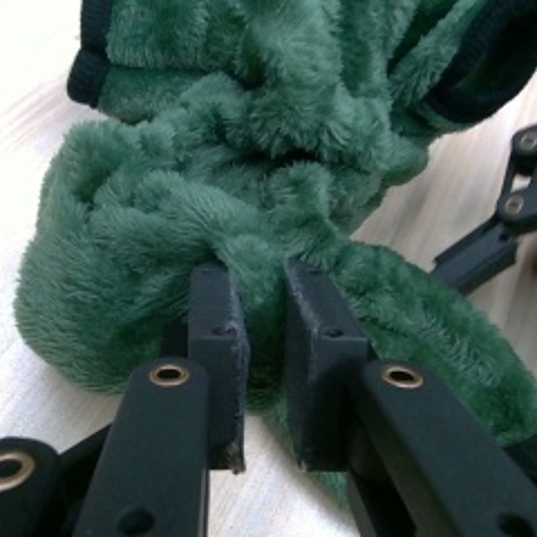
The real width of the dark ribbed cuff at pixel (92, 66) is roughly 1.2 centimetres.
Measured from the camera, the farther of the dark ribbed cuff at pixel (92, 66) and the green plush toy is the dark ribbed cuff.
